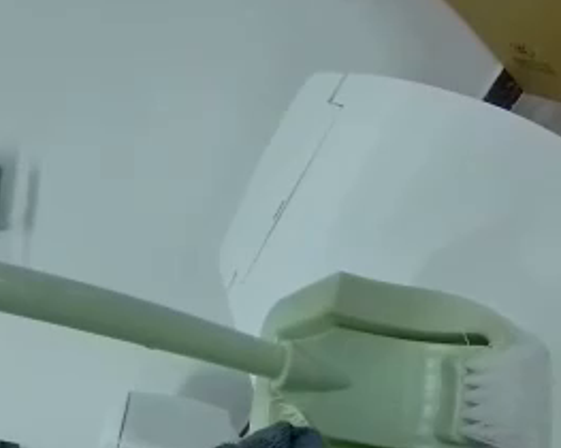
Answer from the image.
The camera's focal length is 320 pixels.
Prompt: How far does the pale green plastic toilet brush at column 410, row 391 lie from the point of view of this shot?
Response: 116 mm

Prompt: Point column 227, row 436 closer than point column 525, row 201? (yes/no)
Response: no

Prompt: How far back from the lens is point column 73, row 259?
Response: 741 mm

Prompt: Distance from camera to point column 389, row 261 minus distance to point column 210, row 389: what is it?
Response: -757 mm

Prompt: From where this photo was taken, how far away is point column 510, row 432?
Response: 88 mm

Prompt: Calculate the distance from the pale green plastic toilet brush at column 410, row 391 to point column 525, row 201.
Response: 145 mm

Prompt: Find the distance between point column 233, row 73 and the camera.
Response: 685 mm

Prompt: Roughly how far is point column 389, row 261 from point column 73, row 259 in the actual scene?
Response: 773 mm

